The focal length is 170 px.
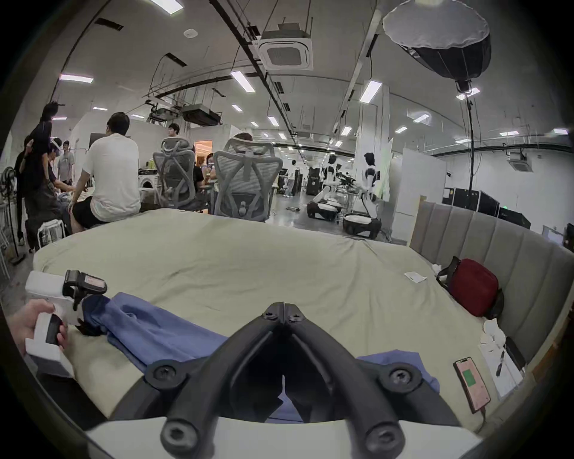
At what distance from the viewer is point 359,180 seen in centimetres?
275.7

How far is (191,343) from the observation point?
236mm

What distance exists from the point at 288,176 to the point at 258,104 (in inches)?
139.24

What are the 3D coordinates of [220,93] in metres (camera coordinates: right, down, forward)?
(-2.935, -6.001, 5.562)

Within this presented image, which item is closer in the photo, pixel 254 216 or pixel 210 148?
pixel 254 216

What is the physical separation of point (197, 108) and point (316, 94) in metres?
4.68

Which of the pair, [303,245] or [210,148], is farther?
[210,148]

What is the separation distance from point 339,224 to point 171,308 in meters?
3.58

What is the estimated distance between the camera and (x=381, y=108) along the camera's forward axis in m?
4.39

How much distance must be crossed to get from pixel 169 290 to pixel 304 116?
27.896 feet

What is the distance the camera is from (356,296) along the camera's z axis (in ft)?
1.52

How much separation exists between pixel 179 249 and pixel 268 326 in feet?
2.14

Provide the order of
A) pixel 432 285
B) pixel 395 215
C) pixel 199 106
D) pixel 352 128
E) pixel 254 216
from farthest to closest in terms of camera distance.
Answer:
pixel 352 128 > pixel 199 106 > pixel 395 215 > pixel 254 216 > pixel 432 285

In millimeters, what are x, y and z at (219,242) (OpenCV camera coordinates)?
(-300, 58, 718)

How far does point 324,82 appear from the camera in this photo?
4.67 meters

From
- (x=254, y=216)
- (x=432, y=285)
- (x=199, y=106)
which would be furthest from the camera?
(x=199, y=106)

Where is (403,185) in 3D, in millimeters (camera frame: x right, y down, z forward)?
(2102, -800, 2533)

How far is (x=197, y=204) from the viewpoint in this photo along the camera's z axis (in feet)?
5.71

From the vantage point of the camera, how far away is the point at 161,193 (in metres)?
1.49

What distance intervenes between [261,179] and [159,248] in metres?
0.86

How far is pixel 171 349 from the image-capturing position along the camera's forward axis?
209 mm

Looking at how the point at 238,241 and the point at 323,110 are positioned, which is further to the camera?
the point at 323,110

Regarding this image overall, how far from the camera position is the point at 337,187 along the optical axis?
3.68 m
